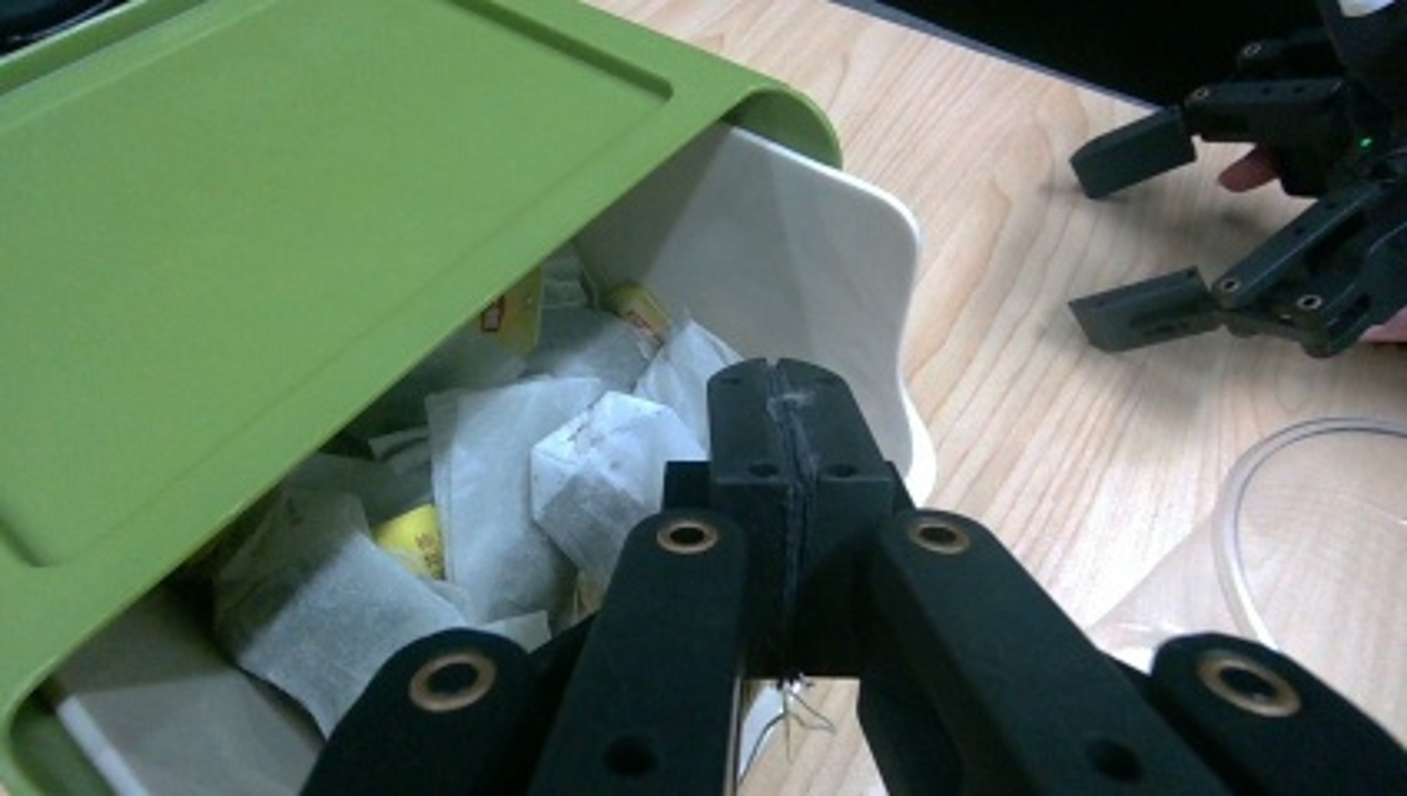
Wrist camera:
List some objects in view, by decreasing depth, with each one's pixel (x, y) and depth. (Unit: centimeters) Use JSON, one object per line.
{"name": "clear plastic cup", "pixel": [1302, 548], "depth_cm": 21.8}
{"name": "white tea bag", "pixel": [565, 280], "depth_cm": 20.3}
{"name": "white tea bag", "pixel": [575, 343], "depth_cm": 19.5}
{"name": "white tea bag", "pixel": [691, 356], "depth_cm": 17.0}
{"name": "white tea bag", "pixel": [399, 452], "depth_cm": 16.5}
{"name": "white tea bag", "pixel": [598, 475], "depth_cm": 15.8}
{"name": "white plastic container", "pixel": [781, 253], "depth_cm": 15.6}
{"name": "white tea bag", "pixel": [529, 631], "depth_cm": 15.3}
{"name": "white tea bag", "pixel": [482, 442], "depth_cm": 15.3}
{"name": "white tea bag", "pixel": [306, 605], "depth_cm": 13.7}
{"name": "green plastic lid", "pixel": [227, 227], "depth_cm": 12.0}

